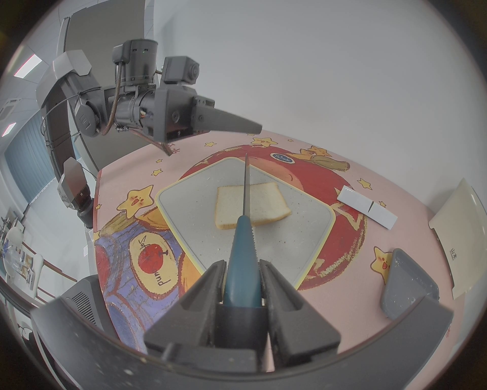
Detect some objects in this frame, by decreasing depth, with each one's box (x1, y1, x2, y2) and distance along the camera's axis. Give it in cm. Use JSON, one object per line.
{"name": "white rectangular block", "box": [337, 186, 372, 215], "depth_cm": 19.8}
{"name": "bread slice", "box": [215, 182, 291, 229], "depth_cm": 18.8}
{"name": "gray plastic tray", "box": [156, 157, 335, 288], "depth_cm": 15.7}

